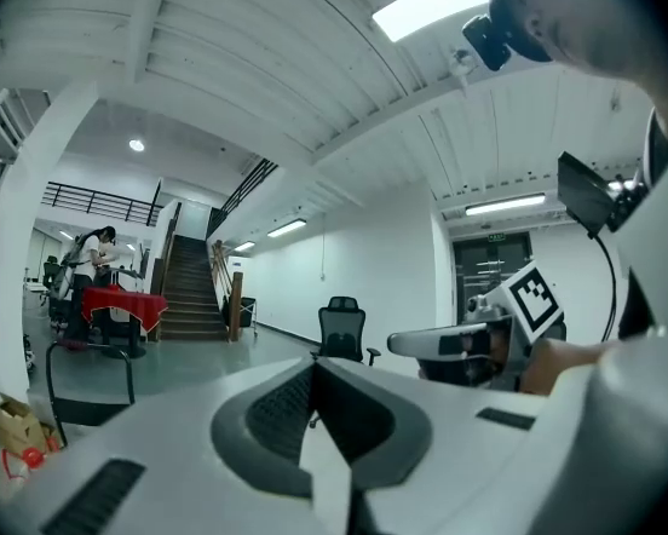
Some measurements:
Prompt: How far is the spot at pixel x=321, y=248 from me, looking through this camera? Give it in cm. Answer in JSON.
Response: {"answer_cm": 344.4}

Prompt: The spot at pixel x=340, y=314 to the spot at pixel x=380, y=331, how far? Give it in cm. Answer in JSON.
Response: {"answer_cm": 83.1}

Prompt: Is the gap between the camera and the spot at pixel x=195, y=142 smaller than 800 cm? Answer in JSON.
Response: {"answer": true}

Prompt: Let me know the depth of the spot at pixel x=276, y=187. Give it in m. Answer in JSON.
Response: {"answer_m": 2.419}

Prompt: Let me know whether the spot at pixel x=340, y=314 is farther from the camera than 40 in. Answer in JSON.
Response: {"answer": true}

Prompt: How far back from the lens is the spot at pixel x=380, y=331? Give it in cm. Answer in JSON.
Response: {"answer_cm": 239.4}

